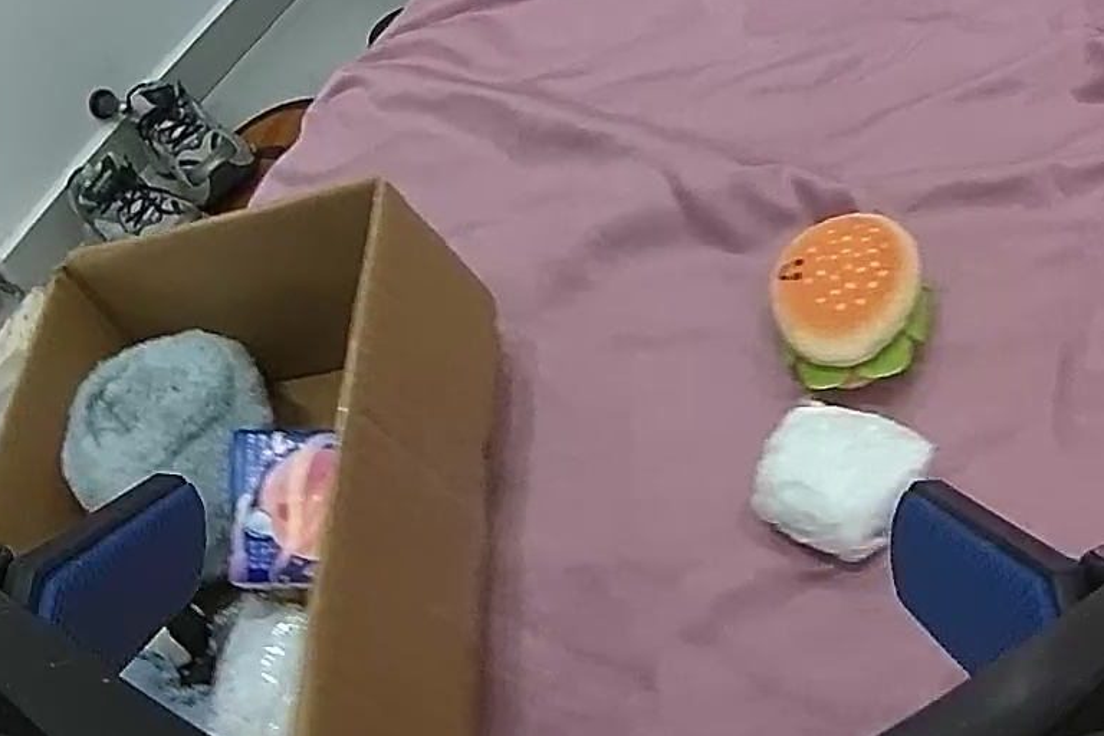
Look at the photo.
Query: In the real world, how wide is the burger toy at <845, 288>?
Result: 0.048 meters.
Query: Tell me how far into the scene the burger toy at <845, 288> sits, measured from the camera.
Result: 0.321 meters.
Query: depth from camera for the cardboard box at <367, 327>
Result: 0.302 meters.
